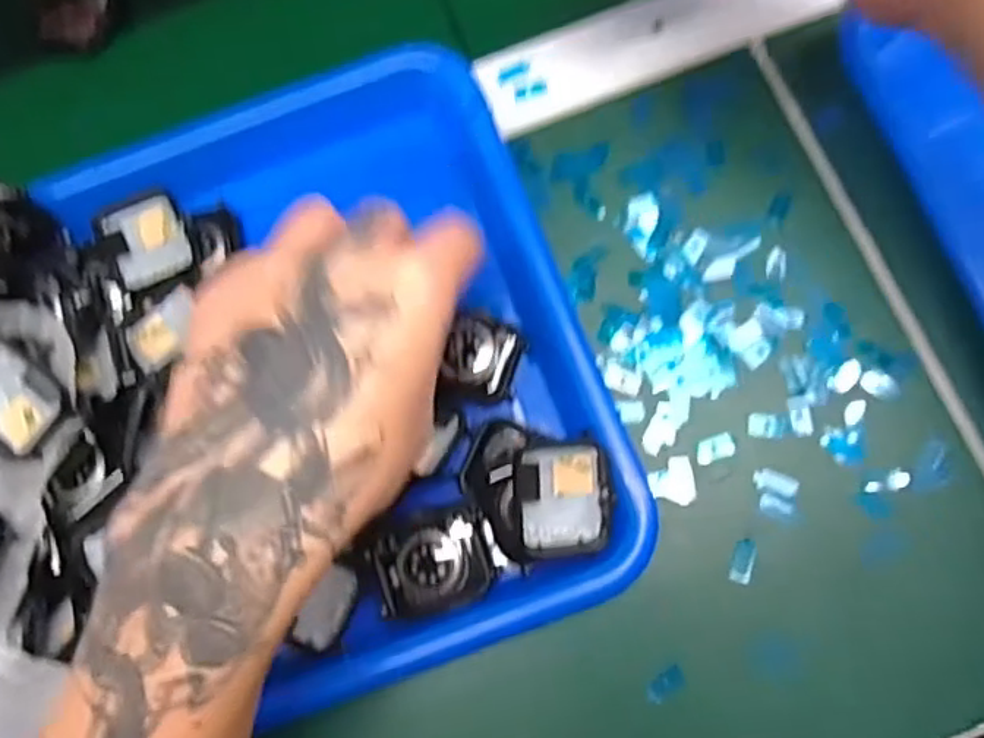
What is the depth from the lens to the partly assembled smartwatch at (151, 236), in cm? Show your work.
Opposite edges: (131, 203), (165, 280)
Physical span across the line of sight ≈ 3.7 cm
Span in pixels = √((165 - 131)² + (280 - 203)²) = 84 px
Focal length ≈ 820 px
Depth = focal length × physical span / span in pixels = 820 × 3.7 / 84 = 36.1 cm
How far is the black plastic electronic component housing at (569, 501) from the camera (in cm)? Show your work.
Opposite edges: (563, 443), (563, 557)
Physical span across the line of sight ≈ 4.4 cm
Span in pixels = 557 - 443 = 114 px
Depth = focal length × physical span / span in pixels = 820 × 4.4 / 114 = 31.6 cm
